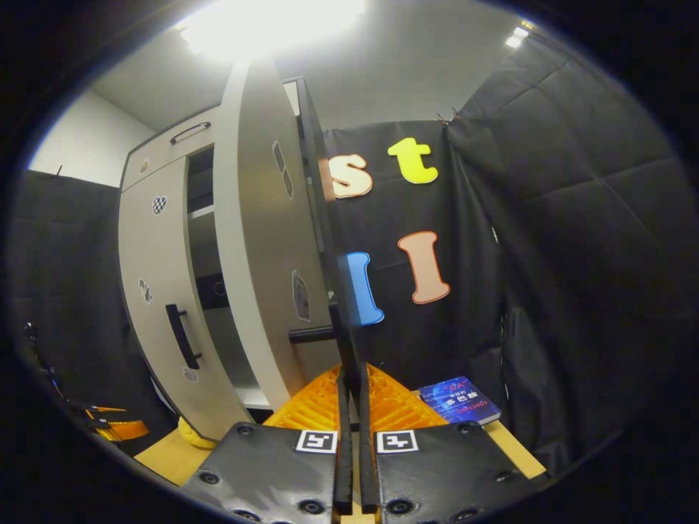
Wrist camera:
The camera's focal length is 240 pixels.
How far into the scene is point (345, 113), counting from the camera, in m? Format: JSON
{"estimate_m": 0.881}
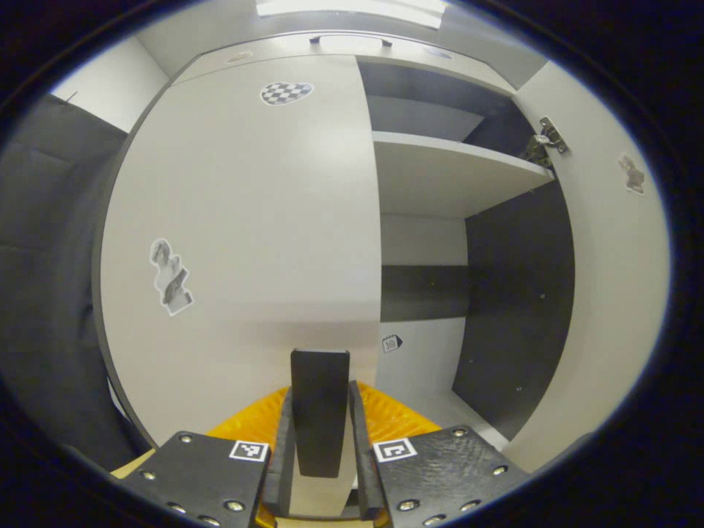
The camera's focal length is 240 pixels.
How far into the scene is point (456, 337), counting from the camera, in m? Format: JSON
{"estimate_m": 0.434}
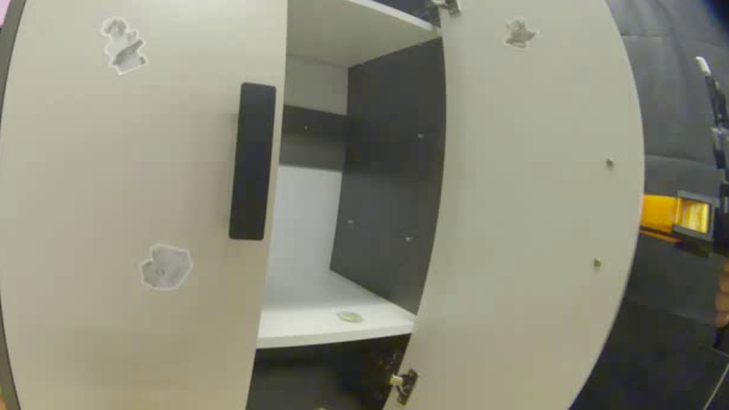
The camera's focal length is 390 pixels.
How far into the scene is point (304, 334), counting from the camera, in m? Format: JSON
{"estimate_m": 0.418}
